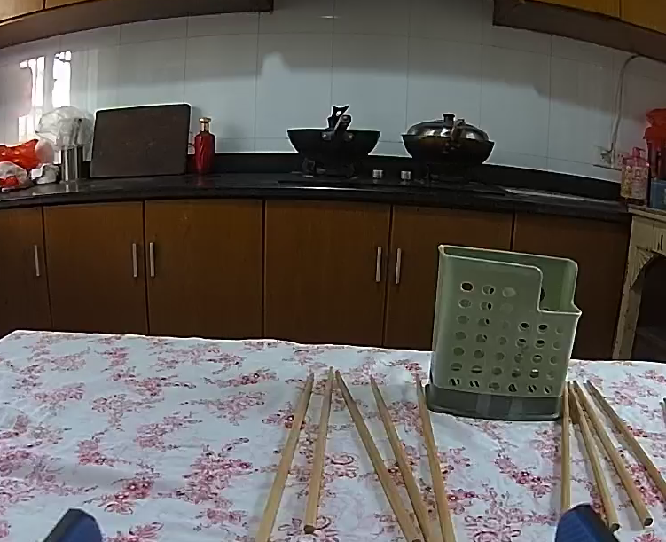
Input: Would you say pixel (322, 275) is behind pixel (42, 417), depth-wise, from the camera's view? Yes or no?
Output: yes
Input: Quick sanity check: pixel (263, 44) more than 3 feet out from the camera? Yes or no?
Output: yes
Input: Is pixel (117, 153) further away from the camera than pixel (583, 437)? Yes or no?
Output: yes
